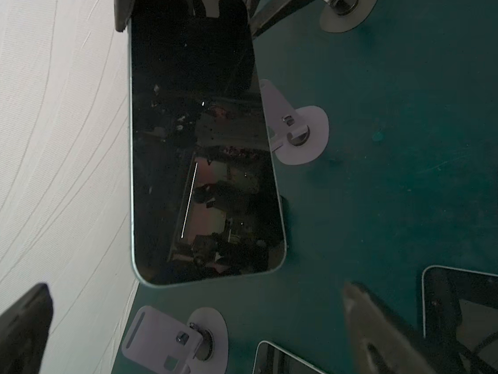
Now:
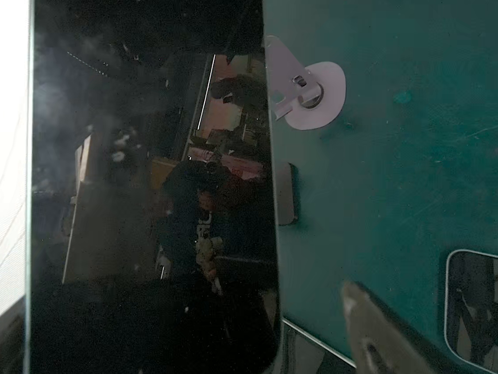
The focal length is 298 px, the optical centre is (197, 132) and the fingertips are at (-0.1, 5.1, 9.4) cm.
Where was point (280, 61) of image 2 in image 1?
[273, 103]
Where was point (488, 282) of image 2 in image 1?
[455, 299]
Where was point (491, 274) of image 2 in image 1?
[457, 294]
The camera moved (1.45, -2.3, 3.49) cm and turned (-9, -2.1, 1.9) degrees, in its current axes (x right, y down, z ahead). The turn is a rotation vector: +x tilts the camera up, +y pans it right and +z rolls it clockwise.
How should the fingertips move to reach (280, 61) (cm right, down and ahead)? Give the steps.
In image 1: (273, 103)
Lens distortion: small, but non-square pixels can throw off triangulation
Depth ≈ 31.2 cm
Right of the camera ≈ 8.8 cm
Down from the camera ≈ -6.9 cm
Offset = (right, down, depth) - fingertips = (8.8, -6.9, 31.2) - (-0.1, 5.1, 9.4) = (8.9, -12.0, 21.8) cm
Would closing now pinch that exact spot? no
